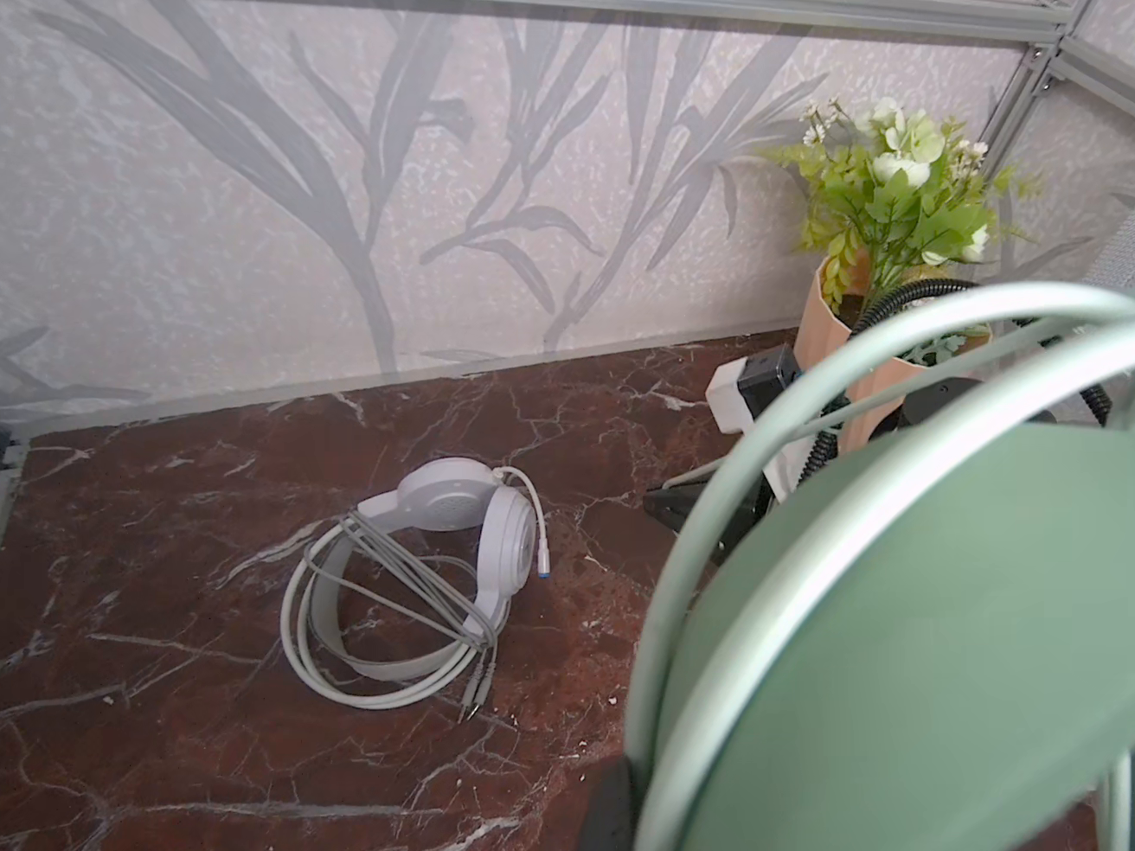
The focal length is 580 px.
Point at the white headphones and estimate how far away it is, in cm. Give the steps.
Pixel: (452, 495)
Edges: (324, 533), (503, 625)
Size in pixels = √((503 - 324)² + (625 - 533)²) = 201 px
Physical size ≈ 18.0 cm
Depth = focal length × physical size / size in pixels = 580 × 18.0 / 201 = 51.9 cm
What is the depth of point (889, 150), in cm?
56.6
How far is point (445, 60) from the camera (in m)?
0.52
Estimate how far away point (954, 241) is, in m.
0.57
